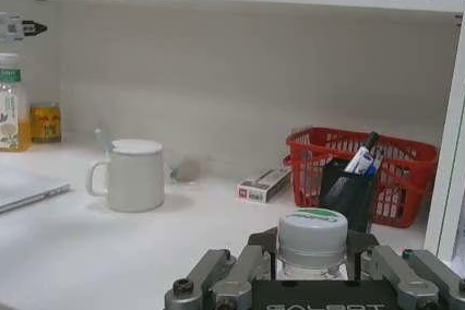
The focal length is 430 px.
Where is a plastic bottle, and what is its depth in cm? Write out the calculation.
Location: (12, 111)
Opposite edges: (12, 54), (12, 151)
Size in the image = 151 - 54 = 97 px
True size ≈ 20.1 cm
Depth = focal length · true size / size in the image = 430 · 20.1 / 97 = 89.1 cm
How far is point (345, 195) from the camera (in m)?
0.586
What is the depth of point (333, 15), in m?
0.729
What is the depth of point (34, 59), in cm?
103.0
